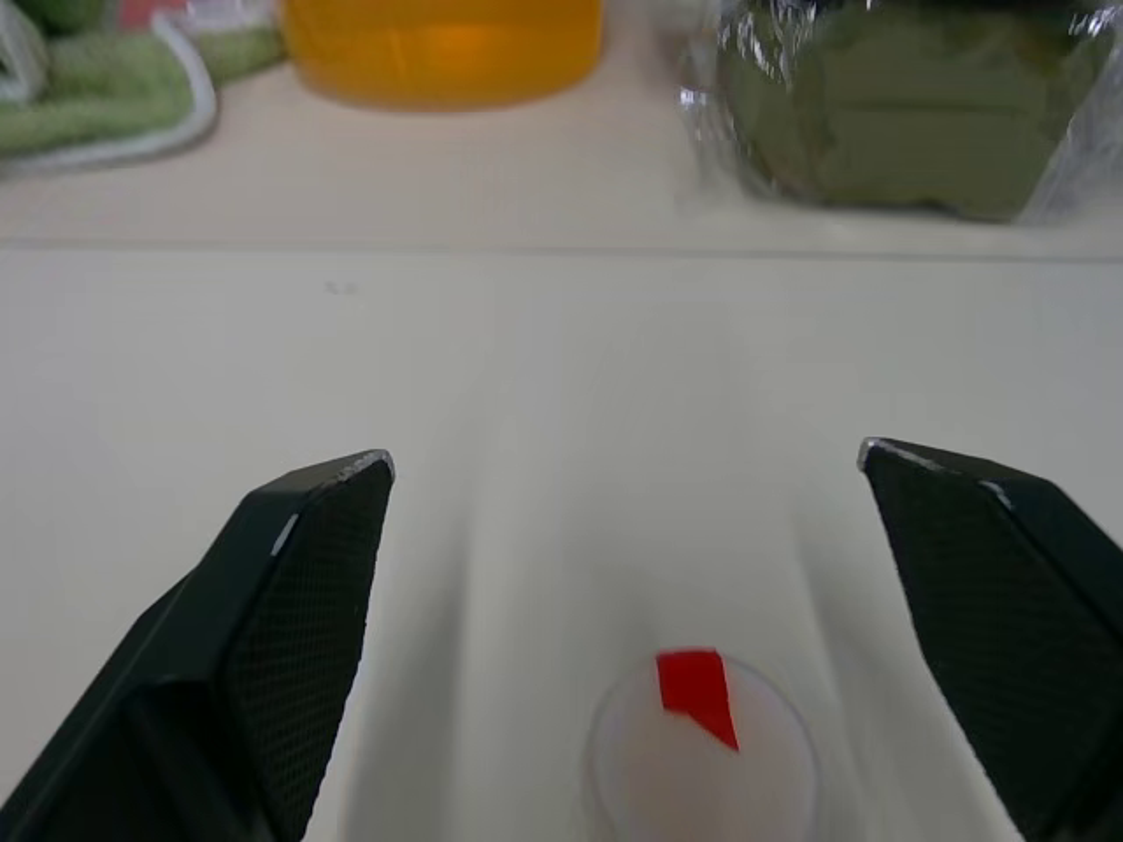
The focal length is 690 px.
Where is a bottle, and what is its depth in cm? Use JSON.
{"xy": [395, 53], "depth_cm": 28.1}
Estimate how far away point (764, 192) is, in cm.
26.6
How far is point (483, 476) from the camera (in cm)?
16.6
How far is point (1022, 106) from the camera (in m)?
0.212
